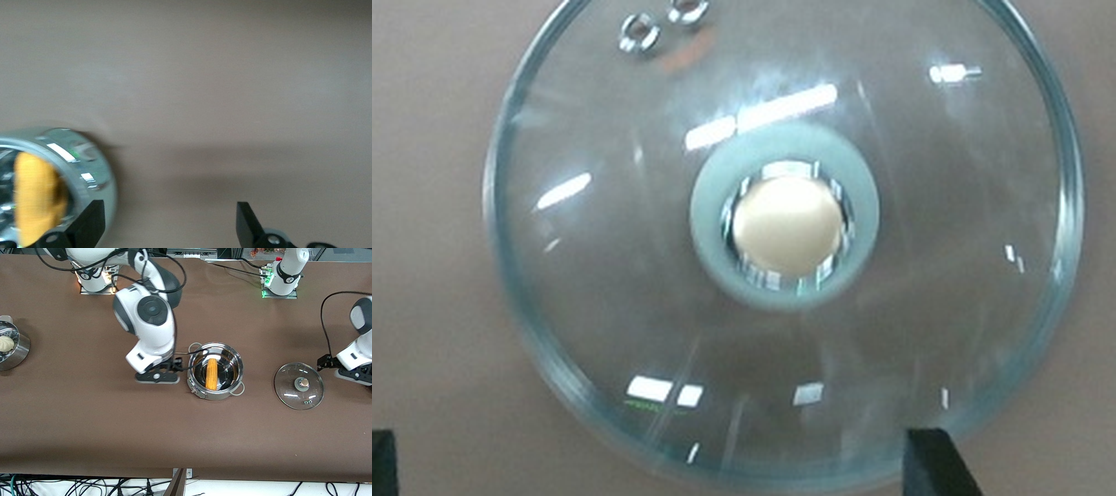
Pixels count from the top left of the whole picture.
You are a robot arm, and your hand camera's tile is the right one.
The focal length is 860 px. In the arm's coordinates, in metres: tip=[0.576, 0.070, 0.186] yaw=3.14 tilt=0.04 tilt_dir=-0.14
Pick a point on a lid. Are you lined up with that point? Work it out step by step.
Lid: at (780, 225)
Going straight down, the gripper lands at: (696, 253)
Gap right in the image ≈ 0.031 m
Gap up in the image ≈ 0.013 m
Image right, in the arm's axes = (cos(yaw), sin(yaw)) = (cos(3.14), sin(3.14)) = (-1.000, 0.002)
Image up, in the arm's axes = (-sin(yaw), cos(yaw)) = (-0.002, -1.000)
Move = gap right × image right + gap up × image up = 0.031 × (-1.000, 0.002) + 0.013 × (-0.002, -1.000) = (-0.031, -0.013) m
Target = tip + move = (0.576, 0.070) + (-0.031, -0.013) = (0.545, 0.057) m
Distance to move = √((-0.031)² + (-0.013)²) = 0.034 m
Lined up (within 0.02 m)? 0.034 ≥ 0.02, so no
